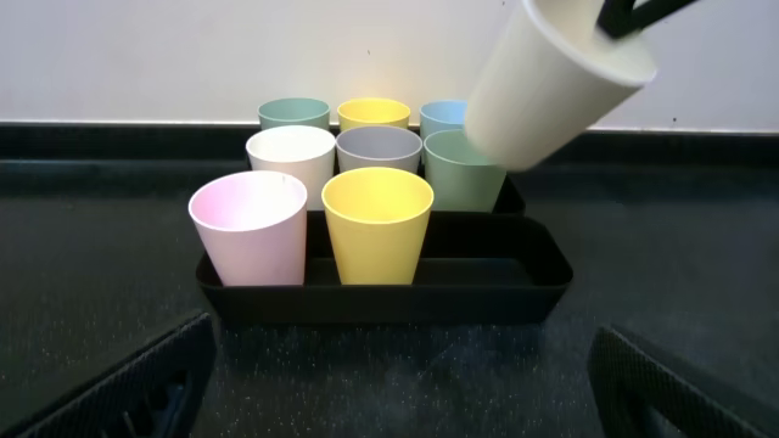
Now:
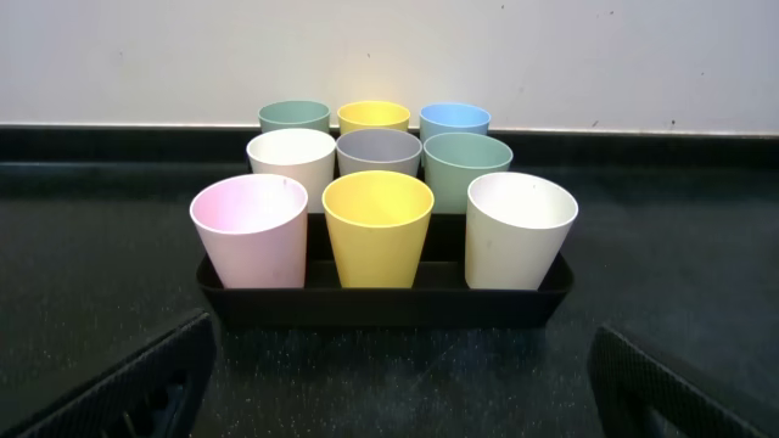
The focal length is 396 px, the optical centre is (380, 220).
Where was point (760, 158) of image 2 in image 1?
[761, 156]
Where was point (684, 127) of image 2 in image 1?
[686, 124]
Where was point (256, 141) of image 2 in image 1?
[255, 139]
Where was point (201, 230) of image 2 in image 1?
[200, 228]
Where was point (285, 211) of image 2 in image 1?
[284, 208]
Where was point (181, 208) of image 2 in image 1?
[181, 206]
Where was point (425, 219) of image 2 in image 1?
[425, 216]
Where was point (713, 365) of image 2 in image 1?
[715, 363]
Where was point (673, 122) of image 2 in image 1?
[675, 119]
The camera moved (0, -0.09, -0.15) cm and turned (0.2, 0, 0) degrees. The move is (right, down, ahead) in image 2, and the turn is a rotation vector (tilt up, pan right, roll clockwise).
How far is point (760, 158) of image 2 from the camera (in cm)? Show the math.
Match in image 1: (761, 156)
Lens distortion: small
With the camera's turn undone = (761, 156) rotated by (-0.2, 0, 0) degrees = (761, 157)
Shift in x = 761 − 760 = 1 px, too small to triangulate
Depth ≈ 53.7 cm
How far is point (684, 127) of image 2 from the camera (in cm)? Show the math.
Match in image 1: (686, 124)
Lens distortion: small
With the camera's turn undone = (686, 124) rotated by (-0.2, 0, 0) degrees = (686, 125)
Shift in x = 686 − 684 = 2 px, too small to triangulate
Depth ≈ 51.2 cm
